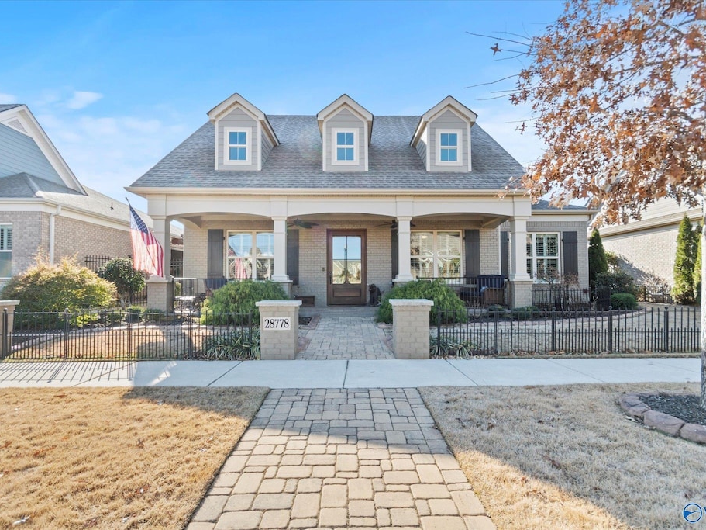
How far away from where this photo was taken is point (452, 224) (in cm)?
1409

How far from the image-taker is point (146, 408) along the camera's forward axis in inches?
171

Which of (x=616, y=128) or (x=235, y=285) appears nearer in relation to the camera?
(x=616, y=128)

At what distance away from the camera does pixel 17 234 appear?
42.0 ft

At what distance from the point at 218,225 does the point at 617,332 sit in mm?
12655

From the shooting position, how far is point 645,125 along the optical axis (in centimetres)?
361

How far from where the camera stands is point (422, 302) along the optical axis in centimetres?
671

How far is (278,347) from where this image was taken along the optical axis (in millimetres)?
6737

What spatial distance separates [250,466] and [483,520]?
5.98 feet

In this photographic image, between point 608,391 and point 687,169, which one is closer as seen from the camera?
point 687,169

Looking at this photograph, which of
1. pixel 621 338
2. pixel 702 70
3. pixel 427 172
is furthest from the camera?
pixel 427 172

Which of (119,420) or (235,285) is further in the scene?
(235,285)

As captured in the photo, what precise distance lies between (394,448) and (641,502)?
71.2 inches

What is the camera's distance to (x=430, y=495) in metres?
2.61

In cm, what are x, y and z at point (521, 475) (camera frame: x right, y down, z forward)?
(131, 164, 281)

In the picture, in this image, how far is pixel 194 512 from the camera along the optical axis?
8.14ft

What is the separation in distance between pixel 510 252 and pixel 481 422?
10.4 meters

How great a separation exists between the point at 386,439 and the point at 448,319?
6603mm

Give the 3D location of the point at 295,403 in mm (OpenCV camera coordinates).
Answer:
(-698, 1683, 4463)

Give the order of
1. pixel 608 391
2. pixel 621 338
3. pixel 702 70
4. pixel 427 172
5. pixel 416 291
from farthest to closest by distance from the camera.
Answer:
pixel 427 172 → pixel 416 291 → pixel 621 338 → pixel 608 391 → pixel 702 70

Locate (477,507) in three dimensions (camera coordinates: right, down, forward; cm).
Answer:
(86, 166, 249)

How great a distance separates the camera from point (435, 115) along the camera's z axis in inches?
495

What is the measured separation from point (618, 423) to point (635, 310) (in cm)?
1059
